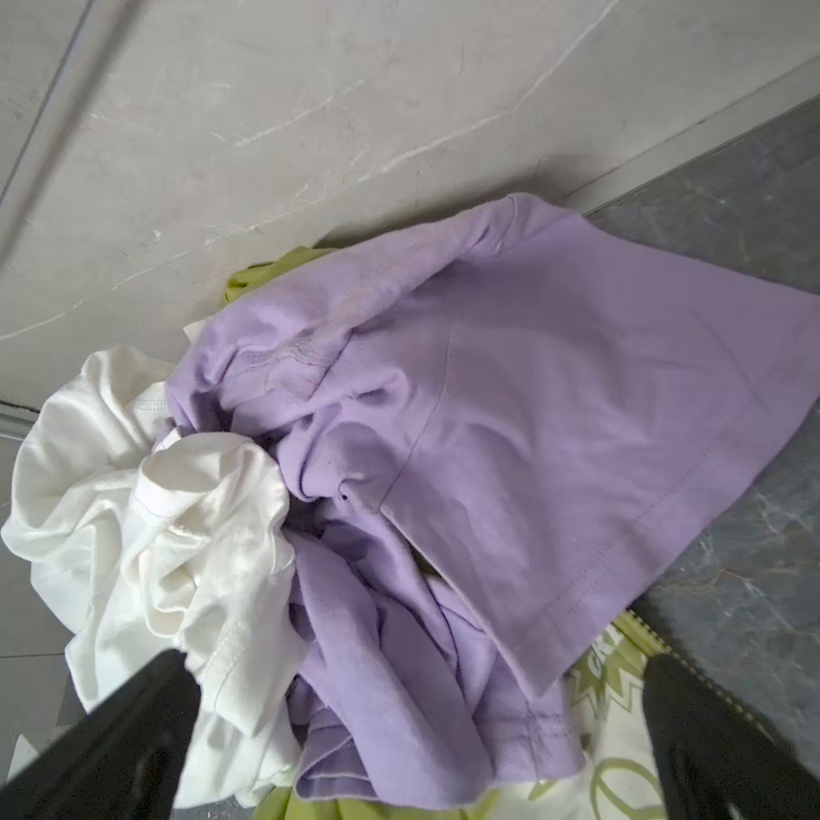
the fabric at (147, 536) forward separation from fingertips along the approach axis - 3.9 inches.
required lateral move for the fabric at (147, 536) - Left.
the lavender cloth at (521, 391) lateral displacement from the gripper axis - Right by 2.0 inches.
the lavender cloth at (521, 391) depth (from camera) - 8.6 inches.
